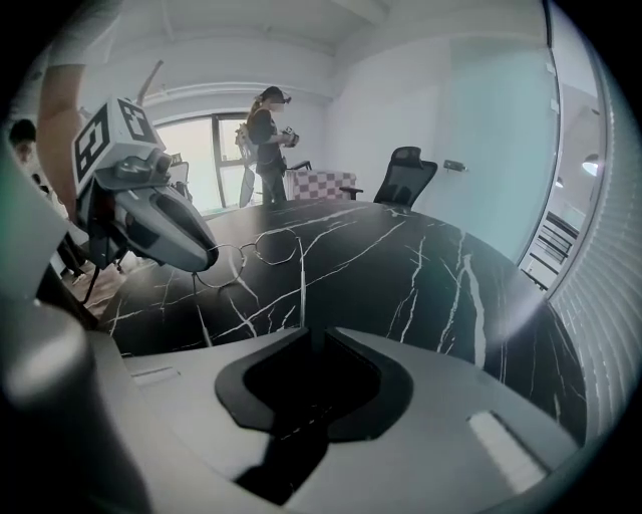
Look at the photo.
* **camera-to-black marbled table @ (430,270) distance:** 195 mm.
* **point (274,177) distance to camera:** 1376 mm.
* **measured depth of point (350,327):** 124 mm.
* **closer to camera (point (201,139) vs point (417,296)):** Point (417,296).
